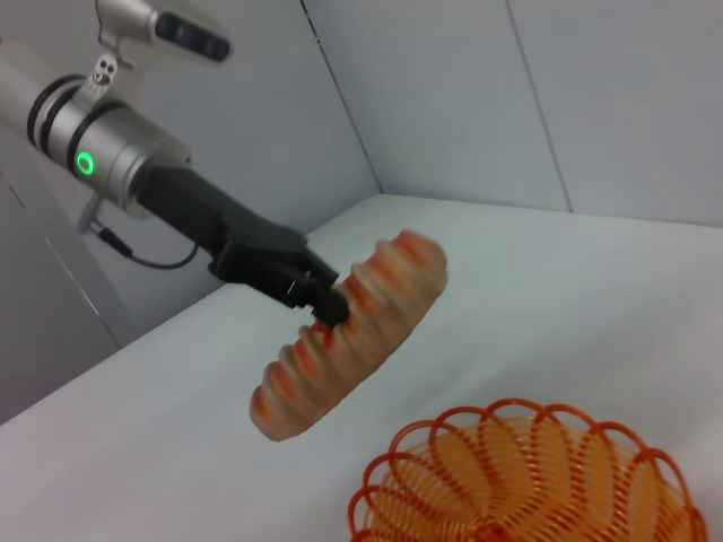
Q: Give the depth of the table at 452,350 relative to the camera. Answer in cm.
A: 51.9cm.
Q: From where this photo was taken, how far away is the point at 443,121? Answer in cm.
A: 74.7cm.
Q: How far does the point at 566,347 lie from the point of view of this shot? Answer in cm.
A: 46.1cm.
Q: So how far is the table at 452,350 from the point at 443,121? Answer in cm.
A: 32.0cm.
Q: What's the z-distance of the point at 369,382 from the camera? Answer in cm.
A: 52.9cm.
